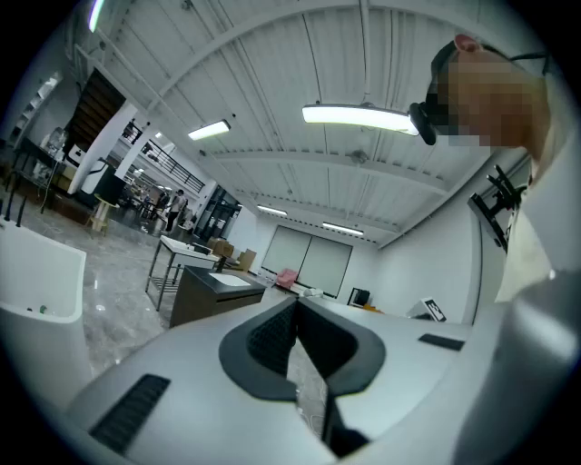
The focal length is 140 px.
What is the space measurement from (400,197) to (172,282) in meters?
3.925

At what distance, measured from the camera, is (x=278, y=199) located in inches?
171.08

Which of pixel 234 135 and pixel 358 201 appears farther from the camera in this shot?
pixel 358 201

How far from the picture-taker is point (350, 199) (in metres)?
2.970

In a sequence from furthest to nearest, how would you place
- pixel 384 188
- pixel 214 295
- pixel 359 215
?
pixel 359 215 → pixel 384 188 → pixel 214 295

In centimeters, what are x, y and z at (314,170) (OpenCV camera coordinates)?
(40.9, -119.3, 249.8)

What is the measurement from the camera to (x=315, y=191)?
10.498 feet

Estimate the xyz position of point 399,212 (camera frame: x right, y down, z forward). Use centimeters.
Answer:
(239.5, -43.2, 262.7)

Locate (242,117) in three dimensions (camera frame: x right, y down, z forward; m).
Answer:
(-0.809, -1.840, 1.754)

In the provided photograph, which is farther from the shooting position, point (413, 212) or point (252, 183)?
point (252, 183)

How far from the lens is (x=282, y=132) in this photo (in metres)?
1.867

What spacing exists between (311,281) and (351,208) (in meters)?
3.381

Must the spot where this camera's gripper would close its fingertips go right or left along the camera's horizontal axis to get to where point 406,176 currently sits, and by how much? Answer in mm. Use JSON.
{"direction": "right", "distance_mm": 1595}

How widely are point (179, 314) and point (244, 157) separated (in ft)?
9.124

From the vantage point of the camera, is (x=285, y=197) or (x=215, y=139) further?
(x=285, y=197)

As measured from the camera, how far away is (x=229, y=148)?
8.593ft

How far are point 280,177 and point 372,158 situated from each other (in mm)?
2077

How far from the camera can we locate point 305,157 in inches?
81.67

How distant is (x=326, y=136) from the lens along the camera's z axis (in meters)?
1.701

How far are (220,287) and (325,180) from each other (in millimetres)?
2593

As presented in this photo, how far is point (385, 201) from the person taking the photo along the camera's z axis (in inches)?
98.74

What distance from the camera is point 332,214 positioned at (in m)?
3.702

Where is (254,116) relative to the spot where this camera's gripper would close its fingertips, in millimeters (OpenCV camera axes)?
(-600, -1824, 1589)

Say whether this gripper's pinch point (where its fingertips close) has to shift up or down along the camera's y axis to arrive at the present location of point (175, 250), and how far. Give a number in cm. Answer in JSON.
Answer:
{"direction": "down", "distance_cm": 14.2}

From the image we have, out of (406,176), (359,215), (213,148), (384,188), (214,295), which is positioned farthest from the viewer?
(359,215)

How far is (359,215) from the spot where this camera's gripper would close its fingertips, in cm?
386.5

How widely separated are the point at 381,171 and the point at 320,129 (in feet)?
3.440
